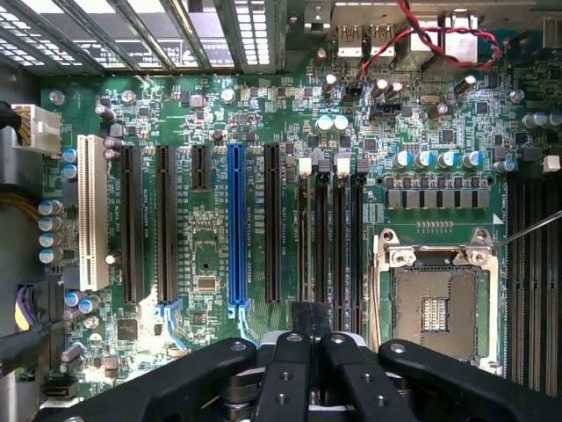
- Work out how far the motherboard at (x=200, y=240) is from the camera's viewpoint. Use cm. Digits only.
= 20.0
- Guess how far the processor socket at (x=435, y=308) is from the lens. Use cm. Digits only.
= 20.1
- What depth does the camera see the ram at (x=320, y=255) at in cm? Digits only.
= 19.9
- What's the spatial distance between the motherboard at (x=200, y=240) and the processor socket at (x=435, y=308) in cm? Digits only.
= 14.2
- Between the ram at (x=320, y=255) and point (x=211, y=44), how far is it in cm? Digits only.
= 13.8
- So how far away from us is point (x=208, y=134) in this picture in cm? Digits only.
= 20.0
